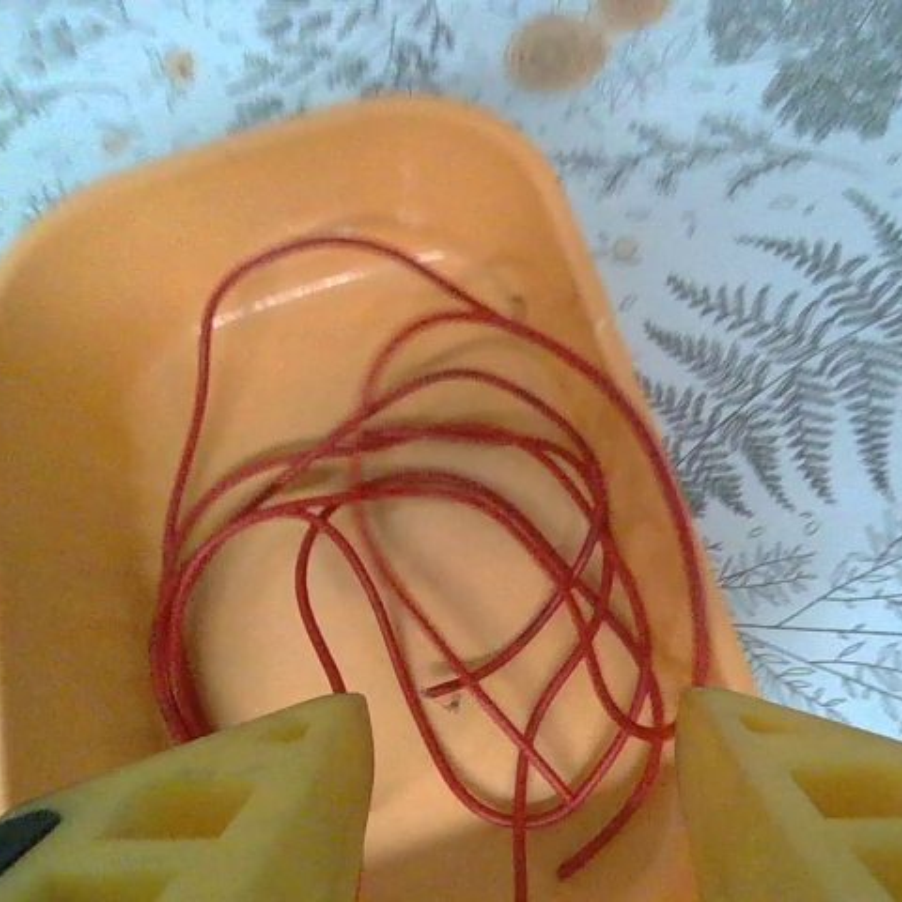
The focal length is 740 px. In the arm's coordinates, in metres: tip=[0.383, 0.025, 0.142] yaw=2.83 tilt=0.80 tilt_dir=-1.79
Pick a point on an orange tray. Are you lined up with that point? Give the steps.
Orange tray: pixel (23, 564)
Going straight down, the gripper lands at: (566, 724)
Offset right in the image ≈ -0.131 m
Offset up in the image ≈ 0.040 m
Image right, in the arm's axes = (cos(yaw), sin(yaw)) = (cos(2.83), sin(2.83)) = (-0.952, 0.307)
Image up, in the arm's axes = (-sin(yaw), cos(yaw)) = (-0.307, -0.952)
Move = offset right · image right + offset up · image up = -0.131 · (-0.952, 0.307) + 0.040 · (-0.307, -0.952) = (0.112, -0.078) m
Goal = tip + move = (0.383, 0.025) + (0.112, -0.078) = (0.495, -0.053) m
Length of the move = √(0.112² + (-0.078)²) = 0.136 m
Lined up (within 0.02 m)? 0.136 ≥ 0.02, so no
